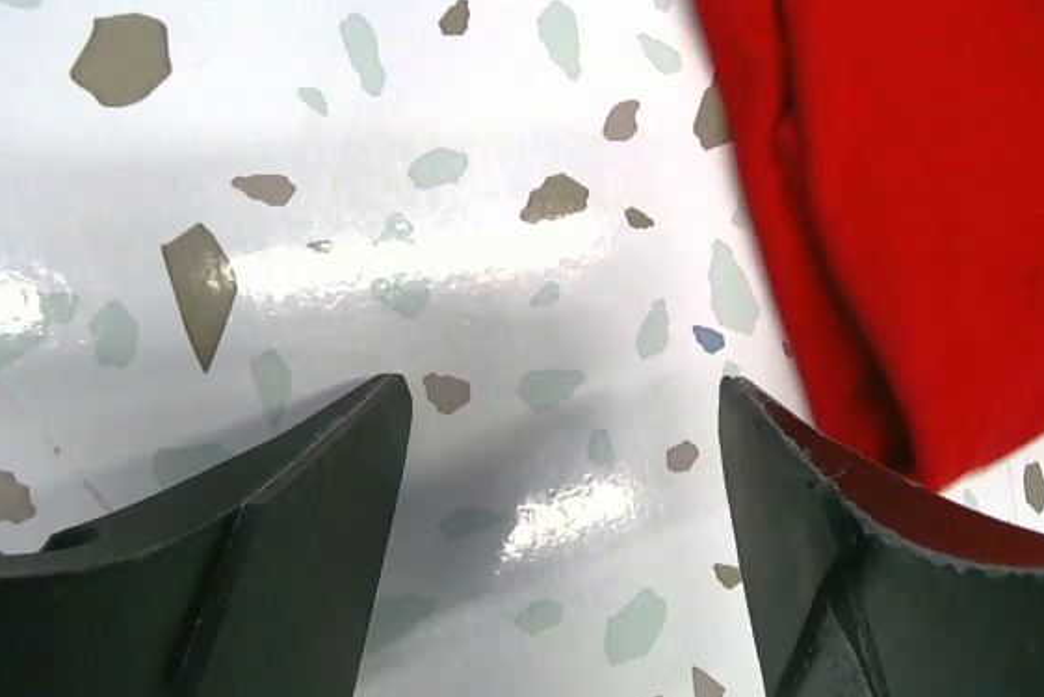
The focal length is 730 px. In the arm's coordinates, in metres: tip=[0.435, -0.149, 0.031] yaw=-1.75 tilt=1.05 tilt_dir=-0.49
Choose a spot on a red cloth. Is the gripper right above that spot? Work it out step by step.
Red cloth: pixel (937, 0)
Where the gripper would land: (520, 388)
Gap right in the image ≈ 0.128 m
Gap up in the image ≈ 0.118 m
Image right, in the arm's axes = (cos(yaw), sin(yaw)) = (cos(-1.75), sin(-1.75)) = (-0.178, -0.984)
Image up, in the arm's axes = (-sin(yaw), cos(yaw)) = (0.984, -0.178)
Move = gap right × image right + gap up × image up = 0.128 × (-0.178, -0.984) + 0.118 × (0.984, -0.178) = (0.093, -0.147) m
Goal = tip + move = (0.435, -0.149) + (0.093, -0.147) = (0.528, -0.296) m
Length of the move = √(0.093² + (-0.147)²) = 0.174 m
Lined up (within 0.02 m)? 0.174 ≥ 0.02, so no
